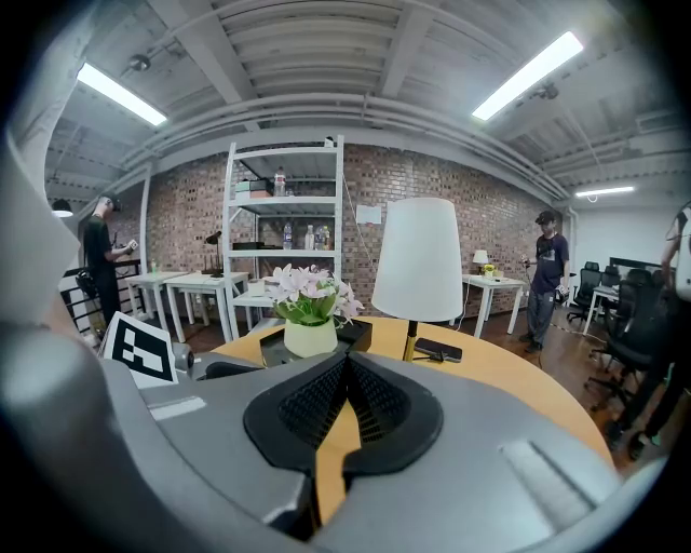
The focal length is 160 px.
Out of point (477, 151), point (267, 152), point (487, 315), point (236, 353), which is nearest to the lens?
point (236, 353)

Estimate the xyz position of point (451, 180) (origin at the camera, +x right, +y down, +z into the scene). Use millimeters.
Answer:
(1411, -1268, 1828)

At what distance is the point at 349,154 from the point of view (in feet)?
5.543

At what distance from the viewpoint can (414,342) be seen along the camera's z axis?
0.285 meters

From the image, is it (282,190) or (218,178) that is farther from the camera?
(218,178)

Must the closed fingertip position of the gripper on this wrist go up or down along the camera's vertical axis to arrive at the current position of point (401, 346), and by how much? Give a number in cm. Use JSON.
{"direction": "down", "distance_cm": 18.2}

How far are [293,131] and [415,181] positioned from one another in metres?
1.659

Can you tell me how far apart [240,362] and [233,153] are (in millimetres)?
1642

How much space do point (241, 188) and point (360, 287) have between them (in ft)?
5.159

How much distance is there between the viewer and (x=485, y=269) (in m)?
1.917

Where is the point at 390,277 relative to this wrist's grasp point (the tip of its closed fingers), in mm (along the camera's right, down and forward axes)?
(69, -48, 129)

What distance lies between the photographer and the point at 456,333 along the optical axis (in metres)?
0.552

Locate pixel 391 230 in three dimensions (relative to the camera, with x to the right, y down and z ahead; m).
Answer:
(0.066, -0.066, 0.240)

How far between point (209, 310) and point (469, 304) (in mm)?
3772

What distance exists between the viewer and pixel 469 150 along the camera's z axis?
5.794 ft

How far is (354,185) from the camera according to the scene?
1749 mm

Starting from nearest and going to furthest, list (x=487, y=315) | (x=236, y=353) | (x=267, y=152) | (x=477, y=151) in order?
(x=236, y=353)
(x=267, y=152)
(x=477, y=151)
(x=487, y=315)

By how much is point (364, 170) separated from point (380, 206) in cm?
48.4

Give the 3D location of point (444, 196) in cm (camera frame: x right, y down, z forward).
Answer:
(126.5, -102.7, 185.1)

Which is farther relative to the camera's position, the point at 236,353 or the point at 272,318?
the point at 272,318

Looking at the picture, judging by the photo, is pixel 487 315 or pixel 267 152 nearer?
pixel 267 152

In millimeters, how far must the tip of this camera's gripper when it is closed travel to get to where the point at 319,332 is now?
241

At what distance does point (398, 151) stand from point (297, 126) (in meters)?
1.317

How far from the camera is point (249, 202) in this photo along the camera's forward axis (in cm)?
111.4

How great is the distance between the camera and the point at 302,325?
0.328 metres

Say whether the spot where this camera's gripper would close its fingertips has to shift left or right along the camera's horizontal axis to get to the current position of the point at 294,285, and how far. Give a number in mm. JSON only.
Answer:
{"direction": "left", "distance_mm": 100}

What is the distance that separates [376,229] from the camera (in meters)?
1.842
